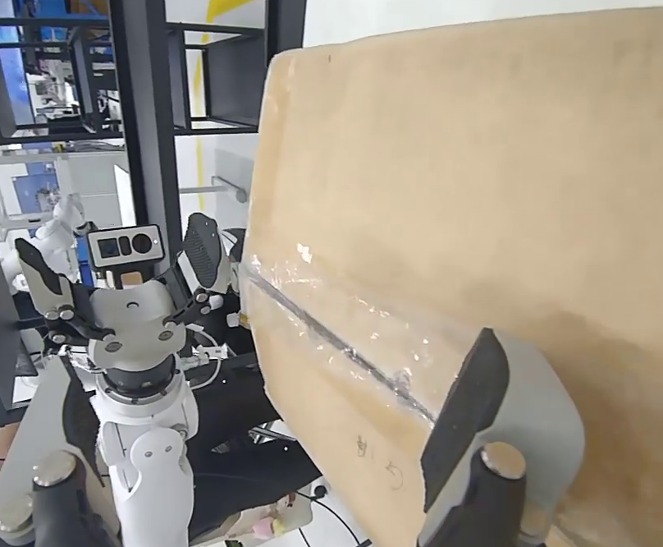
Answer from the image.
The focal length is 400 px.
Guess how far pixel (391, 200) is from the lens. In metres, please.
0.157 metres
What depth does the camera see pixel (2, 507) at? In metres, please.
0.063 metres
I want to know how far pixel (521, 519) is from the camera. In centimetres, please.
6.6 centimetres
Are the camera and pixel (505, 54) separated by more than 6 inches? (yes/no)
no
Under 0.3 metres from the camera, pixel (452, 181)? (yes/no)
yes
